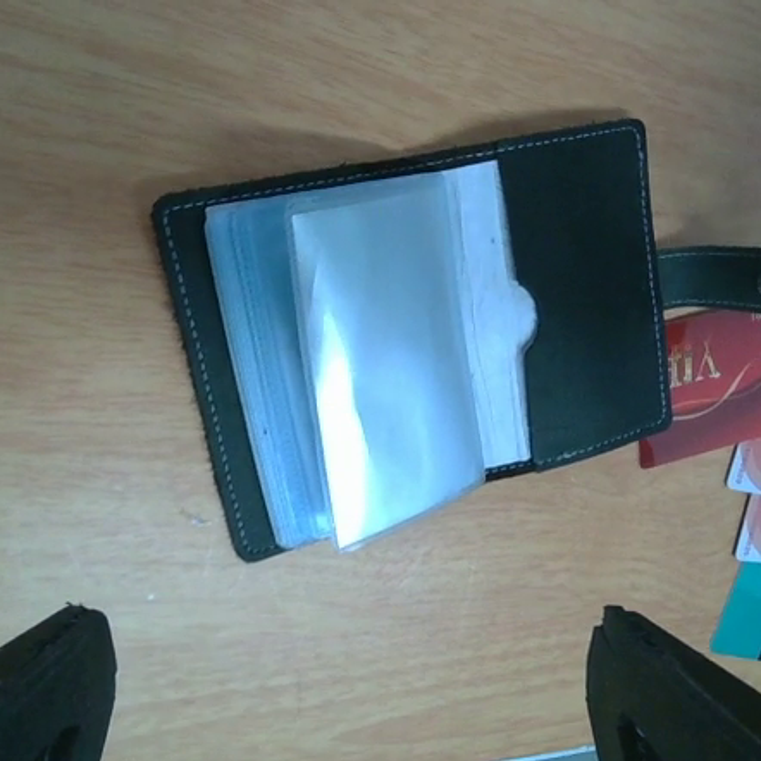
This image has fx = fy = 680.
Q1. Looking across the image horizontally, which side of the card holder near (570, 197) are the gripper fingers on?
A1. left

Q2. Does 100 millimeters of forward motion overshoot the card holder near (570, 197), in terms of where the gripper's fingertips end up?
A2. No

